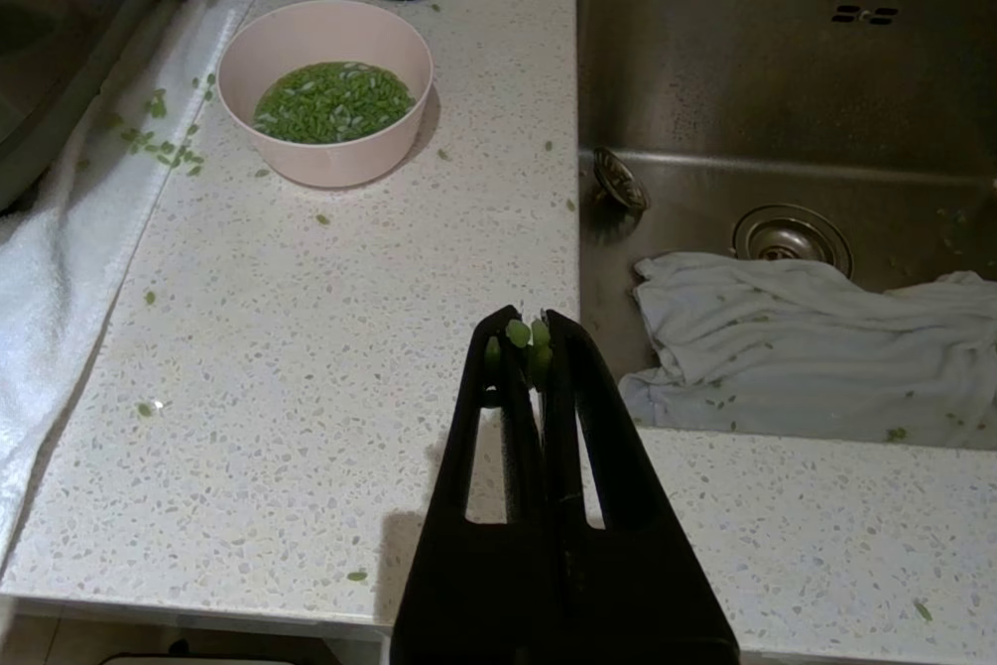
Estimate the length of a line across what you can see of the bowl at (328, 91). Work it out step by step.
True span: about 12.3 cm
Endpoints: (221, 58), (420, 120)
Apparent span = sqrt((420 - 221)^2 + (120 - 58)^2) = 208 px
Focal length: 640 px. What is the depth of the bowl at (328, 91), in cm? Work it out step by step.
Distance = focal length * true span / apparent span = 640 * 12.3 / 208 = 37.8 cm
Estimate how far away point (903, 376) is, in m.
0.578
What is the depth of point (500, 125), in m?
0.401
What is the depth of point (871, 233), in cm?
65.1
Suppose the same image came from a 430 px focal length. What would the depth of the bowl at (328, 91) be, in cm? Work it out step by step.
Distance = focal length * true span / apparent span = 430 * 12.3 / 208 = 25.4 cm
